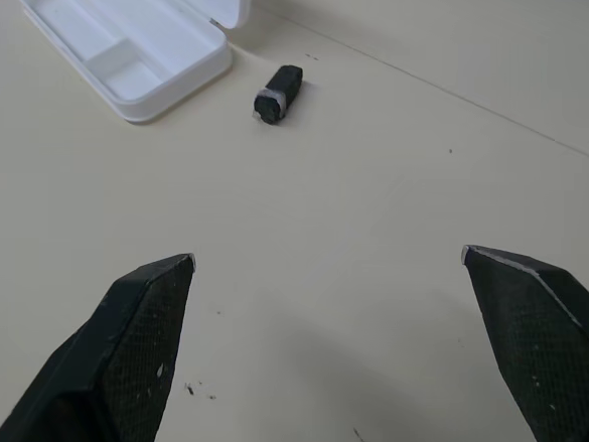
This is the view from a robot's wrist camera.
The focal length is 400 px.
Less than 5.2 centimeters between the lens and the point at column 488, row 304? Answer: No
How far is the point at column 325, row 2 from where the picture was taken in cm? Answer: 31.1 centimeters
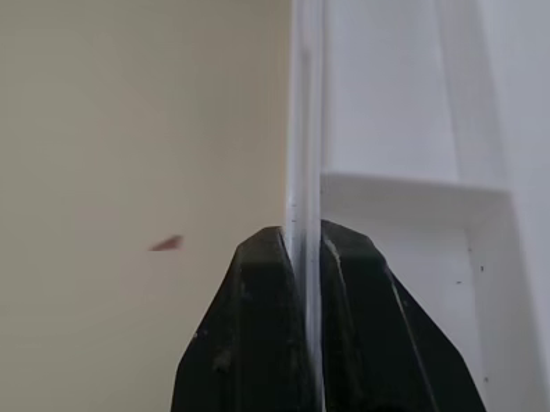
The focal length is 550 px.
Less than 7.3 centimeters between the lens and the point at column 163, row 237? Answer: No
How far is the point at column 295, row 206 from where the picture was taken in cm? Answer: 9.6 centimeters
